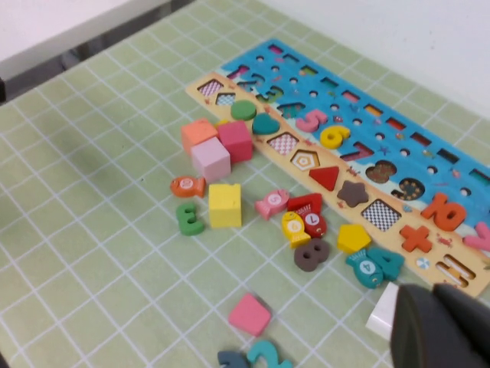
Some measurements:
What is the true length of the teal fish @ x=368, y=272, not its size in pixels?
0.039 m or so.
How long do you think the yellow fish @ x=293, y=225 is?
Roughly 0.041 m at its longest.
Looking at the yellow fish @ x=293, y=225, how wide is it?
Maybe 0.023 m.
